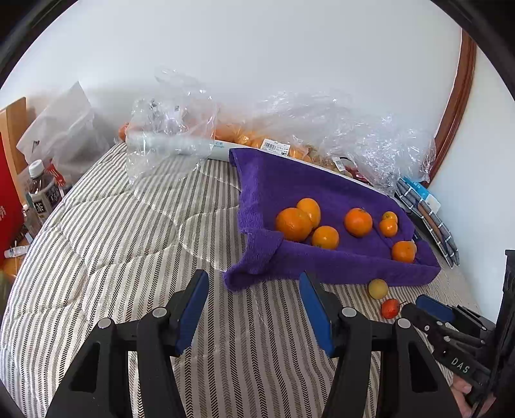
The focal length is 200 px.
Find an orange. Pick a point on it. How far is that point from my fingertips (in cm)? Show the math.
Where the fingertips would meet: at (253, 274), depth ≈ 13.1 cm
Orange: at (294, 222), depth ≈ 20.2 cm
Forward = object depth - fingertip depth = 20.2 - 13.1 = 7.1 cm
Right of the fingertips ≈ 4.1 cm
Down from the fingertips ≈ -3.5 cm
Distance = √(forward² + right² + down²) = √(7.1² + 4.1² + (-3.5)²) = 8.9 cm
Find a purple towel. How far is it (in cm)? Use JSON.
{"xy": [274, 182], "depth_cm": 29.7}
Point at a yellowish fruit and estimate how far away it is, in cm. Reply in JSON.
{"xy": [378, 288], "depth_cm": 18.0}
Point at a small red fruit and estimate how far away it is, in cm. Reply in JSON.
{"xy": [390, 308], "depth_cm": 16.3}
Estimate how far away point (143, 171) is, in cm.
20.7
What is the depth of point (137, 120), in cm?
21.8
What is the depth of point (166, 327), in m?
0.07
